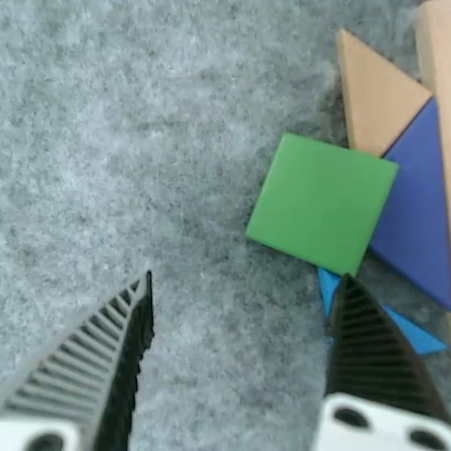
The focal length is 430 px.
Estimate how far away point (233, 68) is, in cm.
13.7
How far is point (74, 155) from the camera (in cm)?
14.4
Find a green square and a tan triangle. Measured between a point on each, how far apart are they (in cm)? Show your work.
Green square: pixel (323, 201), depth ≈ 12.5 cm
Tan triangle: pixel (376, 94), depth ≈ 13.0 cm
Difference in the image plane ≈ 3.7 cm
Depth difference = 13.0 − 12.5 = 0.5 cm
Straight-line distance = √(difference in the image plane² + depth difference²) = √(3.7² + 0.5²) = 3.7 cm
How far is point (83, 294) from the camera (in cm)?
14.6
